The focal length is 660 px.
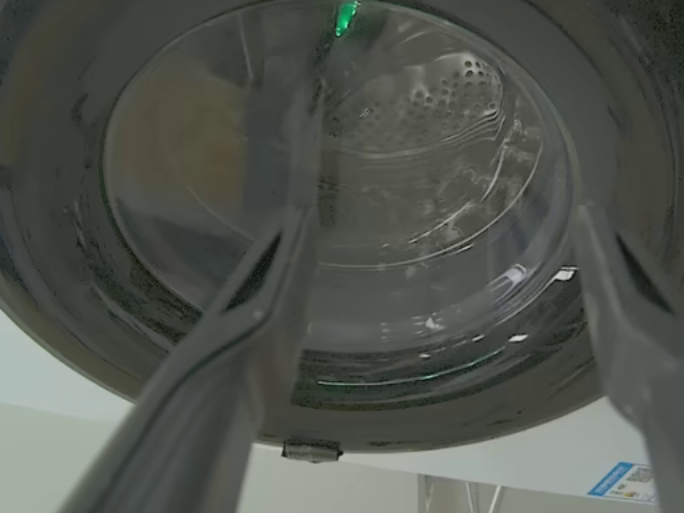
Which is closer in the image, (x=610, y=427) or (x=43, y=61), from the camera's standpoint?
(x=43, y=61)

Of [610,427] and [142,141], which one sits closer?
[142,141]

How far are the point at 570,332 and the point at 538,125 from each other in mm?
159

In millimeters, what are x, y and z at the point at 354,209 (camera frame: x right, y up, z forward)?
(8, 36, 497)

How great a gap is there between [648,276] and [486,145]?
36.9 centimetres

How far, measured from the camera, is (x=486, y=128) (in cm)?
43.8

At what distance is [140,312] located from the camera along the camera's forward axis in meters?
0.499

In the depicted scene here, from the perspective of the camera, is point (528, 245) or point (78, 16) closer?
point (78, 16)

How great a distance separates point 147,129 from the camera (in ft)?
1.367

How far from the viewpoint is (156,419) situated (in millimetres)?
81

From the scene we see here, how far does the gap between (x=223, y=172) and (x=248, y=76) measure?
0.081 m

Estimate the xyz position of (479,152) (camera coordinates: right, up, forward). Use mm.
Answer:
(96, 74, 453)

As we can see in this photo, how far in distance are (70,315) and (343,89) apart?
0.244 m

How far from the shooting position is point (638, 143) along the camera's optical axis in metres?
0.352

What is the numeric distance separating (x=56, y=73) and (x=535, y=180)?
292 mm

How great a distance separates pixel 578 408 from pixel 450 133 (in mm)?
242

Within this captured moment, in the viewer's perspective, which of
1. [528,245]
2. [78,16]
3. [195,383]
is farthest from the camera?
[528,245]

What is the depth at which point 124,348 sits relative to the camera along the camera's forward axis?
20.00 inches

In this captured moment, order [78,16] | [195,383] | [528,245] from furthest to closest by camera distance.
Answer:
[528,245] → [78,16] → [195,383]

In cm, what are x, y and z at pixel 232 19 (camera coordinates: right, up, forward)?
(-6.1, 13.3, 36.6)

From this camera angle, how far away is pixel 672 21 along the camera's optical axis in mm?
289

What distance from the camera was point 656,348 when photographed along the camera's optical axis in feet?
0.274

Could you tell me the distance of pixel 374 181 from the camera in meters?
0.480
